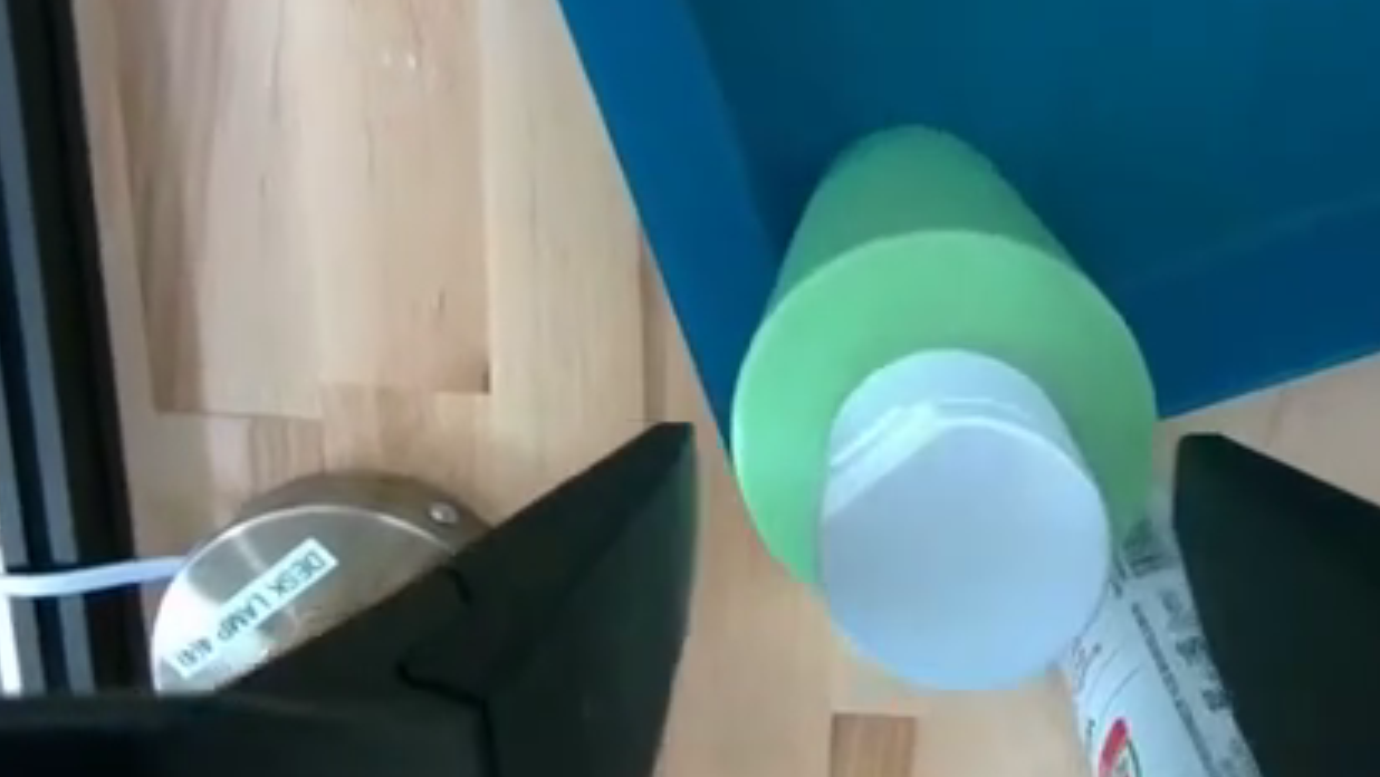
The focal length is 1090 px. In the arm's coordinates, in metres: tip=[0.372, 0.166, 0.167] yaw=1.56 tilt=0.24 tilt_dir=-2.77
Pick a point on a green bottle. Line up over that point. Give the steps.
Green bottle: at (932, 346)
Going straight down, the gripper lands at: (940, 473)
Offset right in the picture: about -0.001 m
Offset up in the picture: about 0.011 m
Picture right, in the arm's axes = (cos(yaw), sin(yaw)) = (cos(1.56), sin(1.56)) = (0.011, 1.000)
Picture up, in the arm's axes = (-sin(yaw), cos(yaw)) = (-1.000, 0.011)
Move = offset right * picture right + offset up * picture up = -0.001 * (0.011, 1.000) + 0.011 * (-1.000, 0.011) = (-0.011, -0.001) m
Target = tip + move = (0.372, 0.166) + (-0.011, -0.001) = (0.361, 0.165) m
Distance to move = sqrt((-0.011)^2 + (-0.001)^2) = 0.011 m
Lined up to begin with (within 0.02 m)? 0.011 < 0.02, so yes
